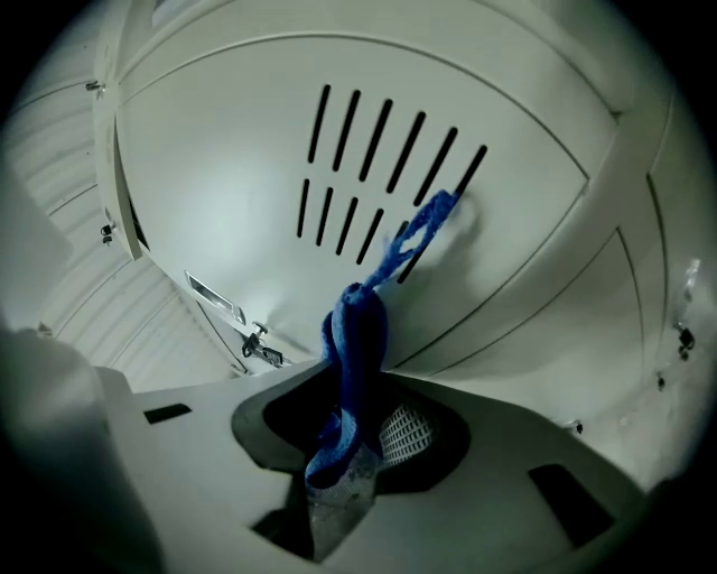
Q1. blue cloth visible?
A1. yes

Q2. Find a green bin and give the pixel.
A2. The camera can't see the green bin from here.

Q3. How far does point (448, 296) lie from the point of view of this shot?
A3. The depth is 8.4 centimetres.

